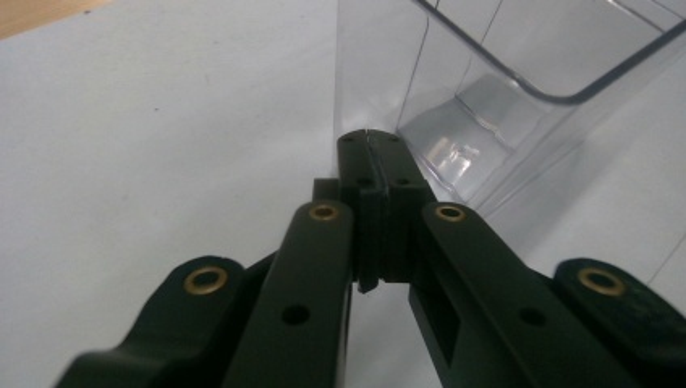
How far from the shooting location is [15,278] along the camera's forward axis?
132 millimetres

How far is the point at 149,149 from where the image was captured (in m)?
0.162

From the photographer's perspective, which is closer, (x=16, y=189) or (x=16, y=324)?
(x=16, y=324)

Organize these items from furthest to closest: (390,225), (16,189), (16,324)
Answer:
(16,189), (16,324), (390,225)

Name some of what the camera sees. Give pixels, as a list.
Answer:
- organizer [516, 89]

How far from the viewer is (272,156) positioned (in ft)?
0.540

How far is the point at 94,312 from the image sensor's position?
0.128 m

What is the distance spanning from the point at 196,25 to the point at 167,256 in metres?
0.139

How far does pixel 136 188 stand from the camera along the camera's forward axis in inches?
6.00

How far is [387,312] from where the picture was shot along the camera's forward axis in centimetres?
13.6

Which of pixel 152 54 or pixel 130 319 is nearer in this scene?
pixel 130 319

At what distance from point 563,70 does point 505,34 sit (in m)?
0.042

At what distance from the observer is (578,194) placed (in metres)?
0.165

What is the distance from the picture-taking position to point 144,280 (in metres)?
0.135

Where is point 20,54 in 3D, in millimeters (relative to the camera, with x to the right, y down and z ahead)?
(-169, -74, 183)

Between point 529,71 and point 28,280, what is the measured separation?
0.268m

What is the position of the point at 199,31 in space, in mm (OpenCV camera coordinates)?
(-82, -94, 200)

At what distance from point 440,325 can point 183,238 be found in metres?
0.110
